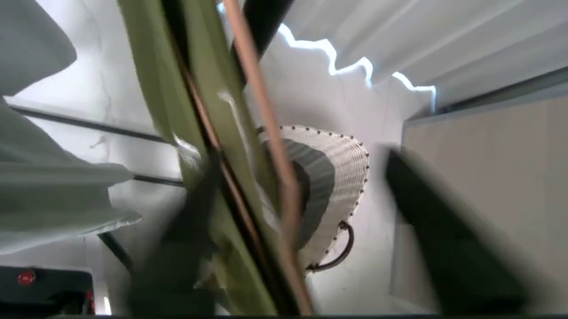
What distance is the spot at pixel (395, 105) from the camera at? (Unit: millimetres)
1411
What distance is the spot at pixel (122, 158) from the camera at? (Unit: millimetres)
986
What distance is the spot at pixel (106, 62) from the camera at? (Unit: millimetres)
996
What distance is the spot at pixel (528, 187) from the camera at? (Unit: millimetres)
892
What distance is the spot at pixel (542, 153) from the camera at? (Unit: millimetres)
881
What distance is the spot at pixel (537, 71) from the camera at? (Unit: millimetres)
1072
